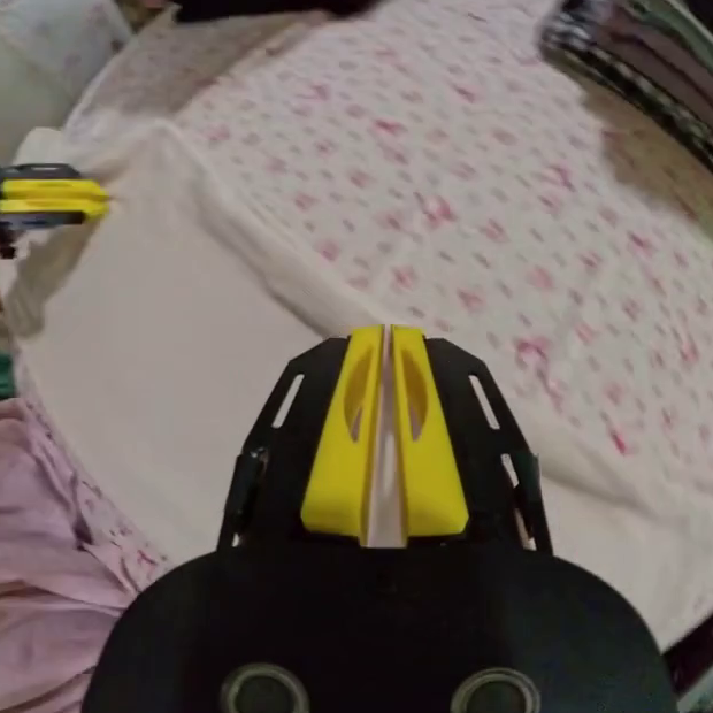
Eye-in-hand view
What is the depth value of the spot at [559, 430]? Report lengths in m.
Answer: 0.196
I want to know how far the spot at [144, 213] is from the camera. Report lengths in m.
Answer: 0.275
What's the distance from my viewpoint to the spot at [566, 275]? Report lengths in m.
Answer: 0.203
